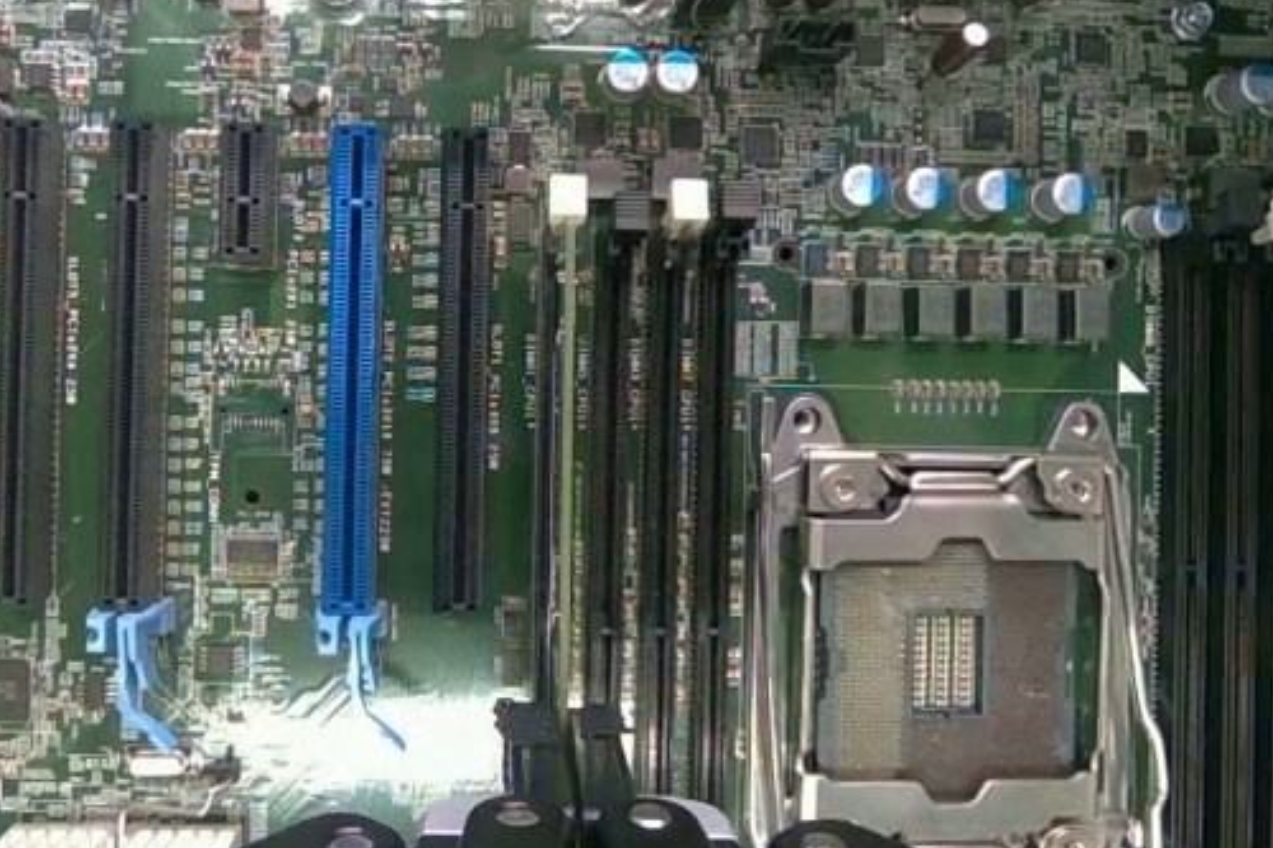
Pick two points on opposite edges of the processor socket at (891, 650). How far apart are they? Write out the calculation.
Actual span ≈ 7.8 cm
Edge pixels: (746, 646), (1141, 657)
Apparent span = √((1141 - 746)² + (657 - 646)²) = 395 px
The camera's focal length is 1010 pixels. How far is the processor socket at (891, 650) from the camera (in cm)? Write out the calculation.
Distance from the camera = focal length · actual span / apparent span = 1010 · 7.8 / 395 = 19.9 cm
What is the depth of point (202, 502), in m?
0.19
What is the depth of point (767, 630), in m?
0.19
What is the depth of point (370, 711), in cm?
19.1
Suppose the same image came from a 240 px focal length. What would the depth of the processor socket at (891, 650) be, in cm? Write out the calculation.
Distance from the camera = focal length · actual span / apparent span = 240 · 7.8 / 395 = 4.7 cm
